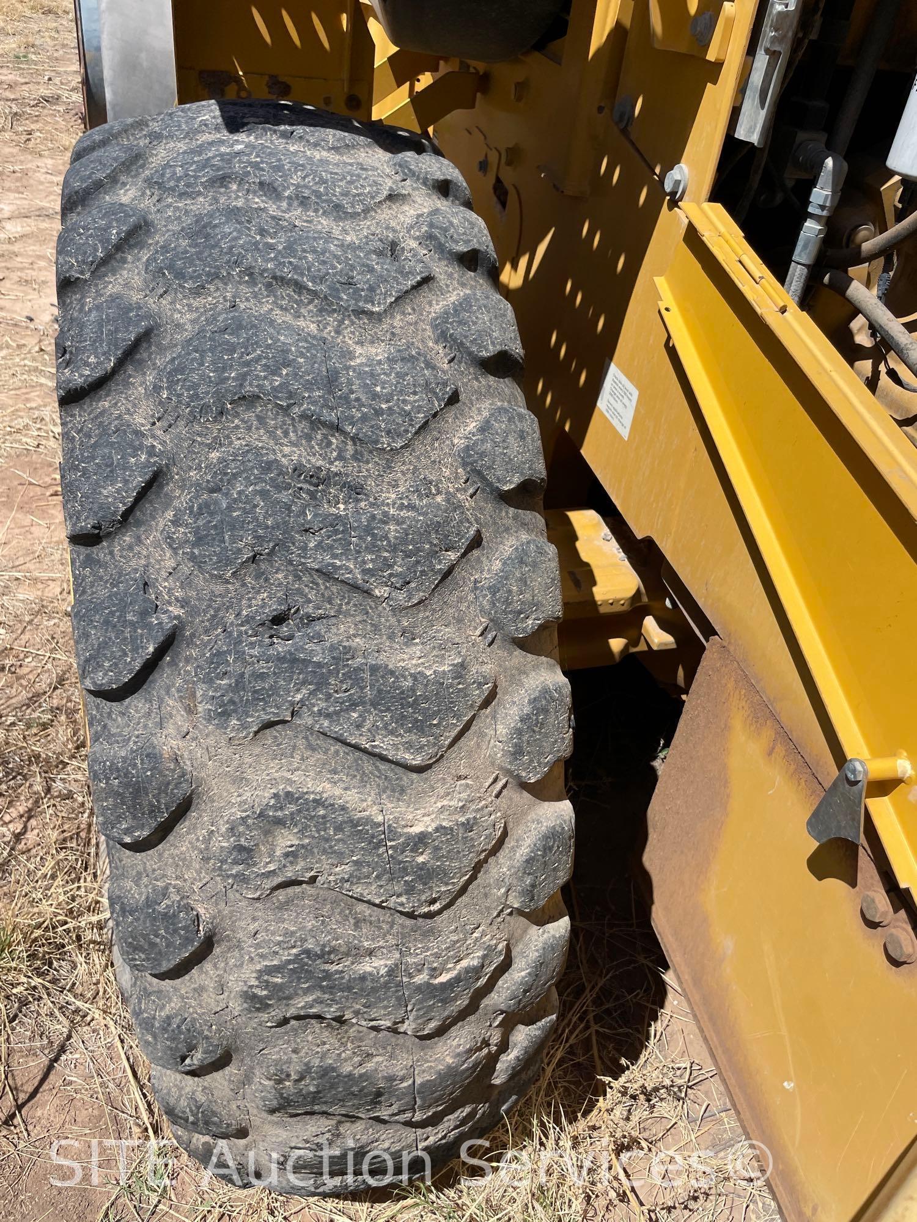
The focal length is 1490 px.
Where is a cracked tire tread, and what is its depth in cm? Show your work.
Location: (314, 638)
Edge pixels: (255, 102), (365, 1180)
Apparent size = √((365 - 255)² + (1180 - 102)²) = 1084 px
Real size ≈ 127.7 cm
Distance = focal length × real size / apparent size = 1490 × 127.7 / 1084 = 175.5 cm
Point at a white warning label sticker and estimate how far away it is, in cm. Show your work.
Location: (617, 398)
Edge pixels: (609, 360), (625, 440)
Apparent size = √((625 - 609)² + (440 - 360)²) = 82 px
Real size ≈ 12.3 cm
Distance = focal length × real size / apparent size = 1490 × 12.3 / 82 = 223.5 cm
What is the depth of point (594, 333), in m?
2.314
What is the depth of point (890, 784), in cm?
174.9
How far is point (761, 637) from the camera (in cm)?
197.9
